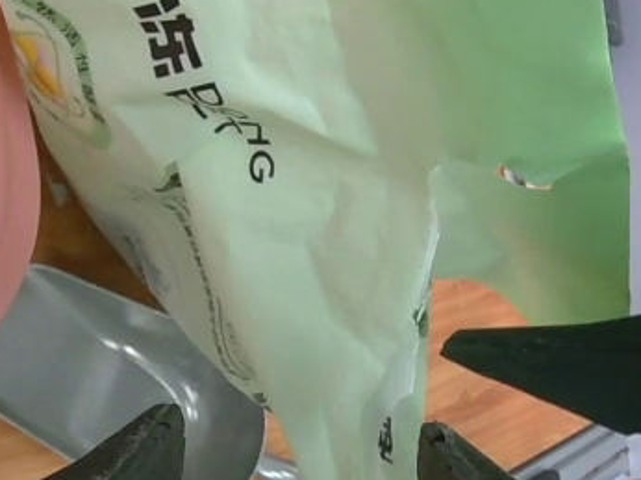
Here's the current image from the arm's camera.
**Question:** Choose left or right: where is the gripper relative to the grey metal scoop near <80, 356> in the picture?
1: right
2: left
**Answer:** 1

**Question:** Straight-line distance from the fingertips of the gripper to the bag near <291, 88>: at most 12cm?
1: No
2: Yes
**Answer:** 2

**Question:** Imagine the robot picked up the grey metal scoop near <80, 356> and placed it at the bag near <291, 88>. Would it have moved the object closer to the camera or farther from the camera?
1: closer
2: farther
**Answer:** 1

